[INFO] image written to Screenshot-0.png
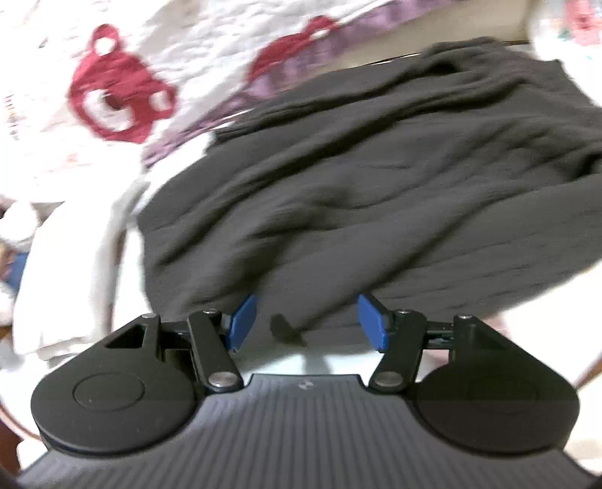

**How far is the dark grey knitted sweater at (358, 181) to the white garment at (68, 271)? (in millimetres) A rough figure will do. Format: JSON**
{"answer_mm": 358}

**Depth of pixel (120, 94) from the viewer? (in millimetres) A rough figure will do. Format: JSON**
{"answer_mm": 386}

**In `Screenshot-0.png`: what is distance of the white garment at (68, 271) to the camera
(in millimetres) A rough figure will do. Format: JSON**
{"answer_mm": 260}

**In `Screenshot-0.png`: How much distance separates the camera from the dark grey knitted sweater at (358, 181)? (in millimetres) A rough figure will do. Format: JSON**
{"answer_mm": 249}

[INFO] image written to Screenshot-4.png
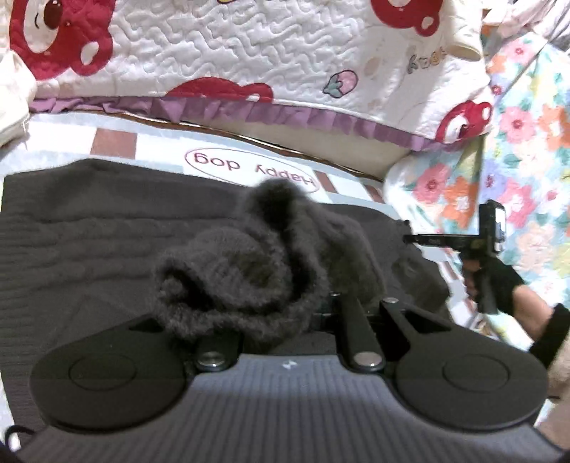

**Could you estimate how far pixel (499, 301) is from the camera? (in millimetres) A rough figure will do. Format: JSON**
{"answer_mm": 323}

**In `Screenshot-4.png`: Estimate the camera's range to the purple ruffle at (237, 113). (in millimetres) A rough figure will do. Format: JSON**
{"answer_mm": 449}

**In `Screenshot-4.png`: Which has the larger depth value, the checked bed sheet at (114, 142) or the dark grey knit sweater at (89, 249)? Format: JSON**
{"answer": "checked bed sheet"}

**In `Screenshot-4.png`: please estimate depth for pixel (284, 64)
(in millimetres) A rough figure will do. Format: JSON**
{"answer_mm": 403}

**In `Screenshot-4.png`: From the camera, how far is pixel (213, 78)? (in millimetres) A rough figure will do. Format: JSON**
{"answer_mm": 377}

